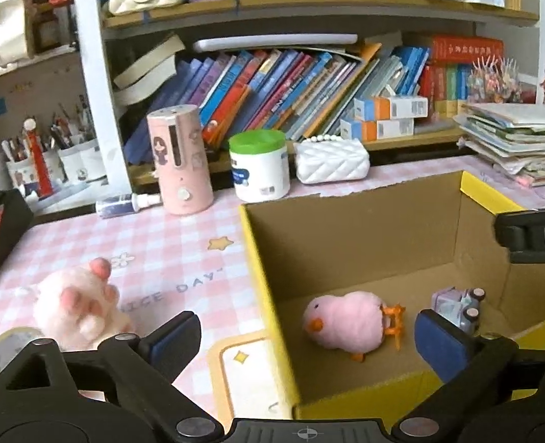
[request] Is pixel (115, 302) more distant from the camera than 0.25 m? Return JSON.
[reply] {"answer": true}
[request] Locate the green-lidded white jar with one point. Return JSON.
[reply] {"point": [258, 165]}
